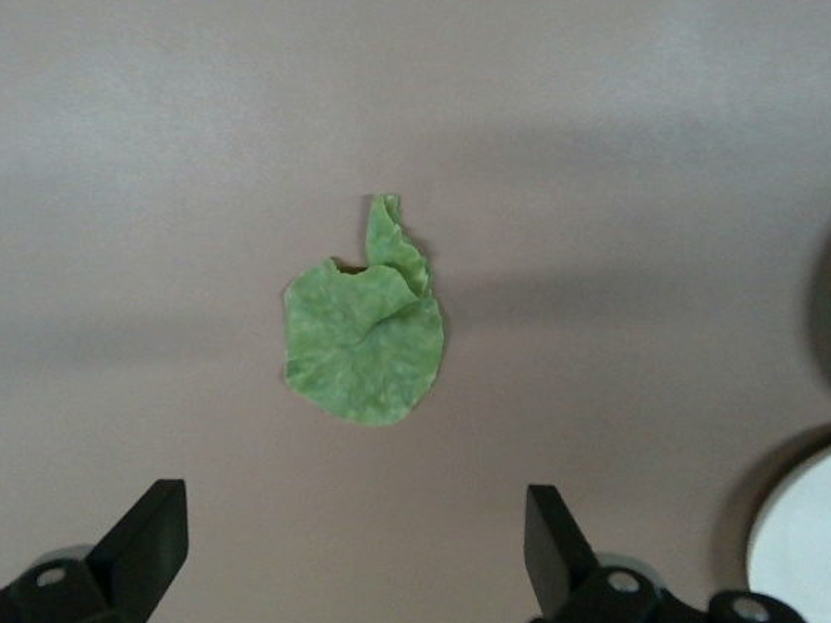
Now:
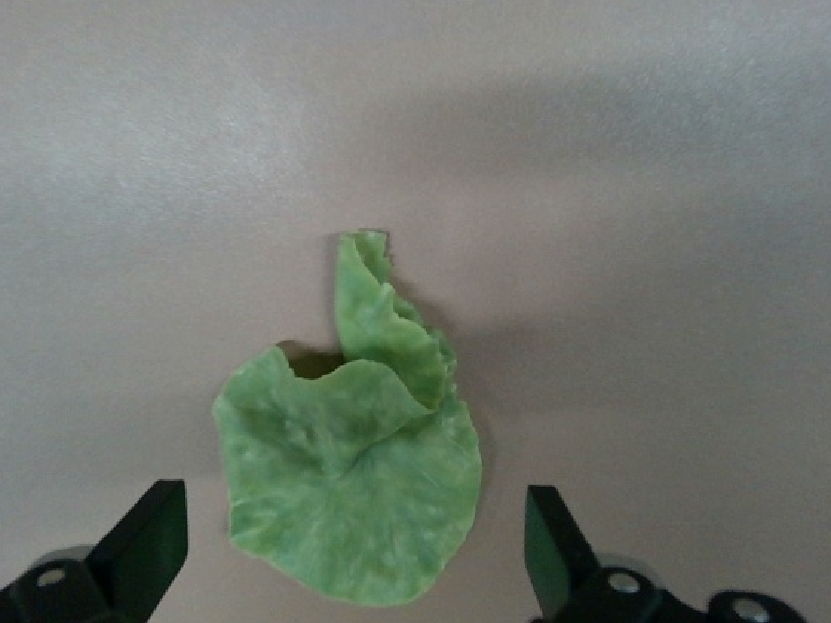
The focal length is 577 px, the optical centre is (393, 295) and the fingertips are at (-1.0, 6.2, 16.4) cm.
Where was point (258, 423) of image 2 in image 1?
[311, 306]
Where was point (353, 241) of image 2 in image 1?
[382, 198]
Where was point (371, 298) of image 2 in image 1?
[388, 233]
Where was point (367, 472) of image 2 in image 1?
[373, 341]
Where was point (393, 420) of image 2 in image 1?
[396, 303]
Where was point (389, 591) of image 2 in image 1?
[381, 417]
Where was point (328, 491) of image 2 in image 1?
[349, 352]
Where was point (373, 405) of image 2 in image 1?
[385, 293]
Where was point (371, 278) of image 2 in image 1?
[390, 220]
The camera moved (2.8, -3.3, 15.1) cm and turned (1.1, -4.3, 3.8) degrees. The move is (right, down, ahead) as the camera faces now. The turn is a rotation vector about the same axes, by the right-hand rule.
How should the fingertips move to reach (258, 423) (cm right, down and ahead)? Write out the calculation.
Match in image 1: (311, 306)
Lens distortion: small
Without the rotation = (311, 306) rotated by (-1.1, 4.3, -3.8) degrees = (356, 321)
Disparity in y = 321 - 423 = -102 px
Pixels from centre = 321 - 295 = 26 px
Depth = (focal length * move down - pixels from centre * move ahead) / disparity = (577 * (-3.3) - 26 * 15.1) / (-102) = (-1904.1 - 392.6) / (-102) = -2296.7 / (-102) = 22.5 cm
Right of the camera = (x - centre x) * depth / focal length = (258 - 393) * 22.5 / 577 = -5.3 cm
Down from the camera = (y - centre y) * depth / focal length = (423 - 295) * 22.5 / 577 = 5.0 cm
From the fingertips = (right, down, depth) - fingertips = (-5.3, 5.0, 22.5) - (-1.0, 6.2, 16.4) = (-4.3, -1.2, 6.1) cm
Between the fingers? no
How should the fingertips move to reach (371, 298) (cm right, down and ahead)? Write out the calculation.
Match in image 1: (388, 233)
Lens distortion: small
Without the rotation = (388, 233) rotated by (-1.1, 4.3, -3.8) degrees = (428, 243)
Disparity in x = 428 - 371 = 57 px
Pixels from centre = 428 - 393 = 35 px
Depth = (focal length * move right - pixels from centre * move ahead) / disparity = (577 * 2.8 - 35 * 15.1) / 57 = (1615.6 - 528.5) / 57 = 1087.1 / 57 = 19.1 cm
Right of the camera = (x - centre x) * depth / focal length = (371 - 393) * 19.1 / 577 = -0.7 cm
Down from the camera = (y - centre y) * depth / focal length = (298 - 295) * 19.1 / 577 = 0.1 cm
From the fingertips = (right, down, depth) - fingertips = (-0.7, 0.1, 19.1) - (-1.0, 6.2, 16.4) = (0.3, -6.1, 2.7) cm
Between the fingers? no
